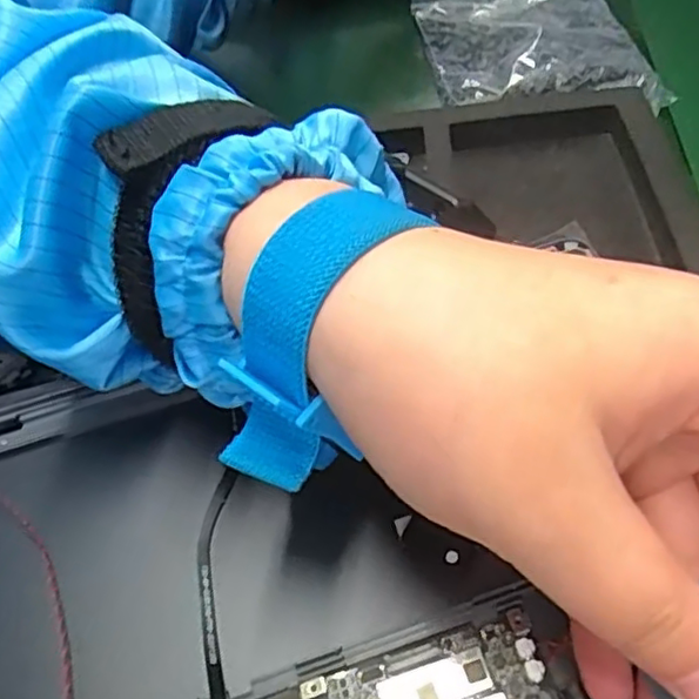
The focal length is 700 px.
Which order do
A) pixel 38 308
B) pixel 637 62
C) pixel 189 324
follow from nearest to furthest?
pixel 189 324 < pixel 38 308 < pixel 637 62

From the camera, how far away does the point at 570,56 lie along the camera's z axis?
0.47 metres

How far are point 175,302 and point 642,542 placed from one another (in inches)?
4.18

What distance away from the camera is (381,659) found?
0.537 feet

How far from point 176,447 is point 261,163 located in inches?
4.16

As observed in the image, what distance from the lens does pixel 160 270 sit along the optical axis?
156mm

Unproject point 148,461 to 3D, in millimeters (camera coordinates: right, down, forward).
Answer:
(-62, 35, 222)

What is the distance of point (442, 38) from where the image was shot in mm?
540

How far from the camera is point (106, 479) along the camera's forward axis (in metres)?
0.22

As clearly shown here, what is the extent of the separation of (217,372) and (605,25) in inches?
18.57

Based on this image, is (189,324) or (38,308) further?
(38,308)

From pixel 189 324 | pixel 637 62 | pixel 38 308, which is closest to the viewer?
pixel 189 324

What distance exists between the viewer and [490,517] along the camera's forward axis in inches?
4.51

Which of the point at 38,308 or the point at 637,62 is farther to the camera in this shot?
the point at 637,62

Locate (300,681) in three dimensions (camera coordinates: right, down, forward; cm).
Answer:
(-1.1, 7.8, 16.4)

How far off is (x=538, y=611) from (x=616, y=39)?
0.45 meters

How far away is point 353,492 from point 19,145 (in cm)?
12.7

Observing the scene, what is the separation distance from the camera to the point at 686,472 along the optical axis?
0.14 metres

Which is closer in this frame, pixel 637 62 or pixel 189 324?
pixel 189 324

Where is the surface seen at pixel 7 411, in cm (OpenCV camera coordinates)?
(-10.7, 2.0, 22.9)

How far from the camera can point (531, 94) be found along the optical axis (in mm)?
469

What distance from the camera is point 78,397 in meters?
0.23

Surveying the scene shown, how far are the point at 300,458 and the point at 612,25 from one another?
48.3cm
